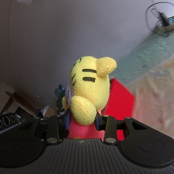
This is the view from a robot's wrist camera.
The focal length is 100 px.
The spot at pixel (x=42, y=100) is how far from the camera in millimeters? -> 1780
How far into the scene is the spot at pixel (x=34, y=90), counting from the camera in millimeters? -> 1590
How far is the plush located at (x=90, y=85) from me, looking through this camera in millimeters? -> 116
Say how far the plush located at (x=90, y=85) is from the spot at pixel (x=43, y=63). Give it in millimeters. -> 1027
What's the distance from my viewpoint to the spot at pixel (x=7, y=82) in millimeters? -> 1865
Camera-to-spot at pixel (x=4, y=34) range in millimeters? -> 759
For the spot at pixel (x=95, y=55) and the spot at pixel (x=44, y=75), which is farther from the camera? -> spot at pixel (x=44, y=75)
